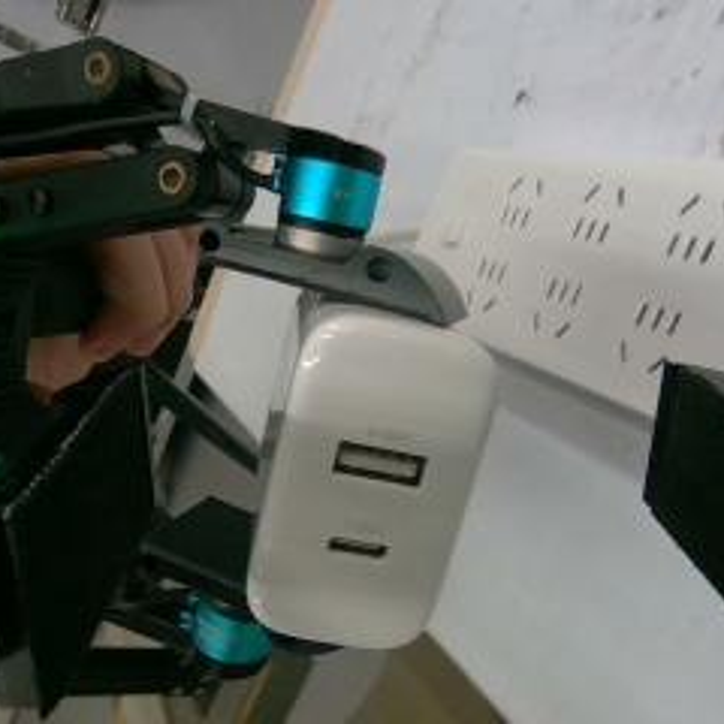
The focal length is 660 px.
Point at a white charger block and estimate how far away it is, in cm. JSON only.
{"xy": [381, 408], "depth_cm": 7.1}
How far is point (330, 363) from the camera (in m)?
0.071
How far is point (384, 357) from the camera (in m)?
0.071
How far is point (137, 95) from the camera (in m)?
0.092
